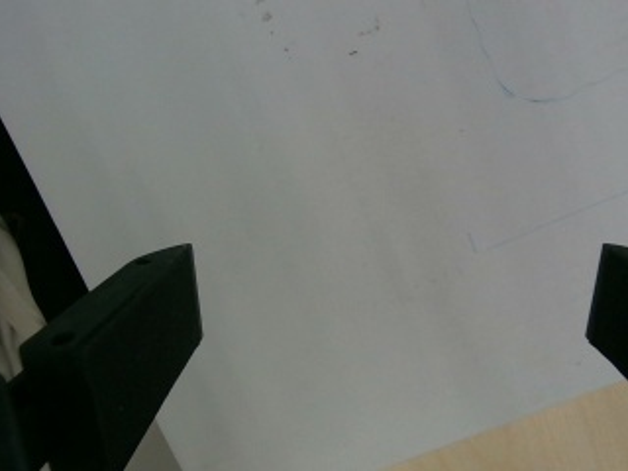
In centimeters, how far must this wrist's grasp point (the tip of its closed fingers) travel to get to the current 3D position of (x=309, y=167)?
23.4

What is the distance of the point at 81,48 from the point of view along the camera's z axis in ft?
1.120

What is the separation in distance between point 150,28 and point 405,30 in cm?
19.4

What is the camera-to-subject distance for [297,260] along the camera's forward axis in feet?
1.135

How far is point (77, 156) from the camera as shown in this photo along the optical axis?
35.2 cm

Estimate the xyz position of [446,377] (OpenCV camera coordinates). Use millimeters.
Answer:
(111, 119, 346)

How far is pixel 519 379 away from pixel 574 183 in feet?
0.547

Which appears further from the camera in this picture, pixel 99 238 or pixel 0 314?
pixel 0 314

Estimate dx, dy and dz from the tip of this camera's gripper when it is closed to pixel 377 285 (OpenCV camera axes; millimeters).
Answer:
(33, 34, 231)

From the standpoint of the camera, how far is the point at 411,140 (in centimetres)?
32.6

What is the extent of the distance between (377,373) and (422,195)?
152 millimetres

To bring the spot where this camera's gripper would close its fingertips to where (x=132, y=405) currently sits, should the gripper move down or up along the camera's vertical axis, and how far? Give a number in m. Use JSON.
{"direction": "down", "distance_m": 0.021}

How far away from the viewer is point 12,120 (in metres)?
0.353

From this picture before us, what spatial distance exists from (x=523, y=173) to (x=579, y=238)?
0.071 meters

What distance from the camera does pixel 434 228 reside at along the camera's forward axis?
0.332 meters

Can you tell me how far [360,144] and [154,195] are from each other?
168mm

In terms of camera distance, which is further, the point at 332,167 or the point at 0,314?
the point at 0,314

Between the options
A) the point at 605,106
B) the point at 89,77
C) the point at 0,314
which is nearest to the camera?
the point at 605,106

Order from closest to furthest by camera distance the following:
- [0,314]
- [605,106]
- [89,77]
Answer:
[605,106]
[89,77]
[0,314]

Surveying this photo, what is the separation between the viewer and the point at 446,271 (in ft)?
1.101

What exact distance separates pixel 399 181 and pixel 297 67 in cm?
11.7

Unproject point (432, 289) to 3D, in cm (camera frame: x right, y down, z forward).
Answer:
(9.7, 4.4, 33.8)

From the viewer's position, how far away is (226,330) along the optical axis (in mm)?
359

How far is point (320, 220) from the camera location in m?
0.340

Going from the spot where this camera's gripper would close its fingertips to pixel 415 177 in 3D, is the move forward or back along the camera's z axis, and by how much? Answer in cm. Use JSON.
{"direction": "forward", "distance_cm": 21.8}

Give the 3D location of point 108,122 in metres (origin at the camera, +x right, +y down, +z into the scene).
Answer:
(-0.158, -0.088, 0.346)
